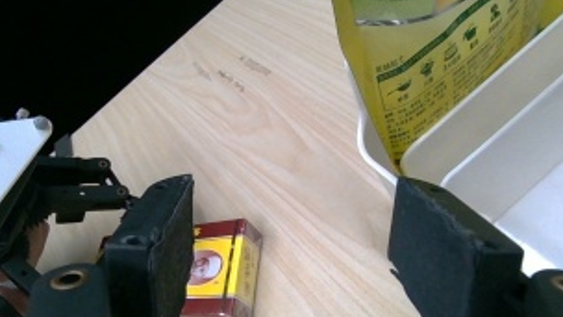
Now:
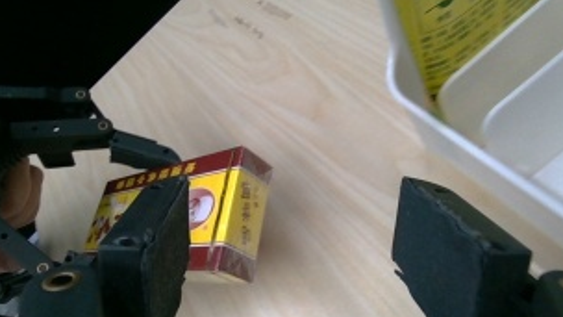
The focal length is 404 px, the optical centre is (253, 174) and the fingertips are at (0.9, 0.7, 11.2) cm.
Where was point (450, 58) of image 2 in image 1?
[410, 130]
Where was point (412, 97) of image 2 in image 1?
[378, 160]
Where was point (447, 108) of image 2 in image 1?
[409, 171]
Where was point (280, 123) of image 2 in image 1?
[260, 173]
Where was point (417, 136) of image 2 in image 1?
[385, 190]
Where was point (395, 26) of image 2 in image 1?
[362, 105]
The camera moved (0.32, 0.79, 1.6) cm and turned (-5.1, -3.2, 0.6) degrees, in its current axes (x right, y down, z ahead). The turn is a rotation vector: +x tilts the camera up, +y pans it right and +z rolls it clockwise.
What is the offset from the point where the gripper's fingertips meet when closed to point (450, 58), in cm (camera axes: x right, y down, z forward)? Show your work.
Same point in image 1: (410, 130)
Lens distortion: small
With the camera's turn undone = (410, 130) rotated by (5.1, 3.2, -0.6) degrees = (438, 90)
Shift in y = 90 - 58 = 32 px
Pixels from centre = 90 - 174 = -84 px
Depth = (focal length × move down - pixels from centre × move ahead) / shift = (404 × 0.79 - (-84) × 1.6) / 32 = (319.16 - (-134.4)) / 32 = 453.56 / 32 = 14.2 cm
Right of the camera = (x - centre x) × depth / focal length = (450 - 253) × 14.2 / 404 = 6.9 cm
Down from the camera = (y - centre y) × depth / focal length = (58 - 174) × 14.2 / 404 = -4.1 cm
From the fingertips = (right, down, depth) - fingertips = (6.9, -4.1, 14.2) - (0.9, 0.7, 11.2) = (6.0, -4.8, 3.0) cm
Between the fingers? no
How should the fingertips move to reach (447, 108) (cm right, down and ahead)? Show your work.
Same point in image 1: (409, 171)
Lens distortion: small
With the camera's turn undone = (409, 171) rotated by (5.1, 3.2, -0.6) degrees = (436, 133)
Shift in y = 133 - 108 = 25 px
Pixels from centre = 133 - 174 = -41 px
Depth = (focal length × move down - pixels from centre × move ahead) / shift = (404 × 0.79 - (-41) × 1.6) / 25 = (319.16 - (-65.6)) / 25 = 384.76 / 25 = 15.4 cm
Right of the camera = (x - centre x) × depth / focal length = (447 - 253) × 15.4 / 404 = 7.4 cm
Down from the camera = (y - centre y) × depth / focal length = (108 - 174) × 15.4 / 404 = -2.5 cm
From the fingertips = (right, down, depth) - fingertips = (7.4, -2.5, 15.4) - (0.9, 0.7, 11.2) = (6.5, -3.2, 4.2) cm
Between the fingers? no
